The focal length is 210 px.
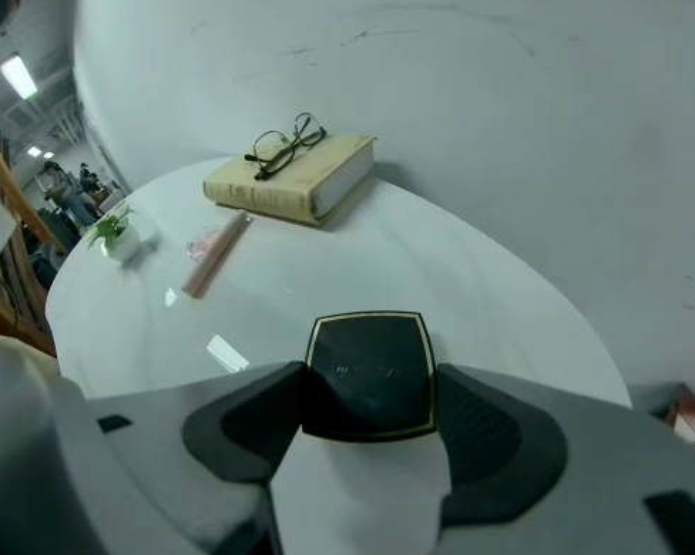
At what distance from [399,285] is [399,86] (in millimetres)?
247

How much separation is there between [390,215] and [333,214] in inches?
2.58

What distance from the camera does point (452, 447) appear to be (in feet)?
0.279

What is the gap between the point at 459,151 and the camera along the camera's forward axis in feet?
0.739

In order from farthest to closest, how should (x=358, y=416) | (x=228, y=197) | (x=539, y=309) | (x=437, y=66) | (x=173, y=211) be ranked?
(x=173, y=211)
(x=228, y=197)
(x=437, y=66)
(x=539, y=309)
(x=358, y=416)

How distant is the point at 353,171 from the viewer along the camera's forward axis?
24.8 cm

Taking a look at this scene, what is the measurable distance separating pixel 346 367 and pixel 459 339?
8.1 centimetres

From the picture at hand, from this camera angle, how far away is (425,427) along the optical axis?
0.311 feet

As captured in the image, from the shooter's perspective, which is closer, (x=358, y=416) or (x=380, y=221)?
(x=358, y=416)

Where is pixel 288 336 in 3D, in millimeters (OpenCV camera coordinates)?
(-44, 45, 159)

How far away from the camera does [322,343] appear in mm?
118

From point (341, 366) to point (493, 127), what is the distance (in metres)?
0.288

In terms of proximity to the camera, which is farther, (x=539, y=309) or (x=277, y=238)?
(x=277, y=238)

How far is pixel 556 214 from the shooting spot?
19.9cm

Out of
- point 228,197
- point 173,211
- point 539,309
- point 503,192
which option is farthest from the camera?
point 173,211

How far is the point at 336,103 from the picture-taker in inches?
10.23

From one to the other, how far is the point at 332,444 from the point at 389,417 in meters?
0.043

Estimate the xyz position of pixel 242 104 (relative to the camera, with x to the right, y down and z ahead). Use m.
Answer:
(-0.223, -0.347, 0.341)

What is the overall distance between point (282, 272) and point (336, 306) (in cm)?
6.7

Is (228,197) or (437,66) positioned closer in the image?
(437,66)

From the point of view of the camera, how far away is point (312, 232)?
0.226 metres

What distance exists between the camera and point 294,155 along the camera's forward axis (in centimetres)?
26.2

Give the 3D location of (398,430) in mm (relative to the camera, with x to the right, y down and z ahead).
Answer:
(24, 78, 96)
